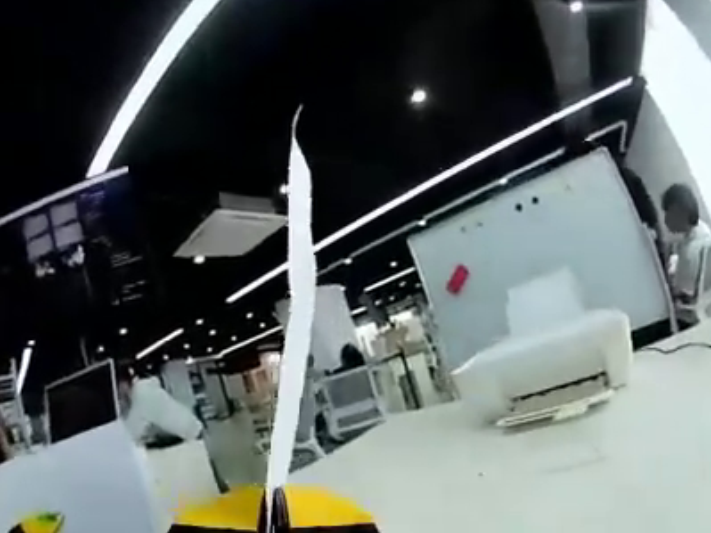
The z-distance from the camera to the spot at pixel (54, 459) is 27.0 centimetres.
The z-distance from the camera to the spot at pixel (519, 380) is 75.0 centimetres.
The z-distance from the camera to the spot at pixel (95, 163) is 186.4 centimetres.
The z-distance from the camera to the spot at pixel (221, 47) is 199.8 centimetres.
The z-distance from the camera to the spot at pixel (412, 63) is 269.8 centimetres.
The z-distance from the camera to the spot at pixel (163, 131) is 242.1 centimetres.
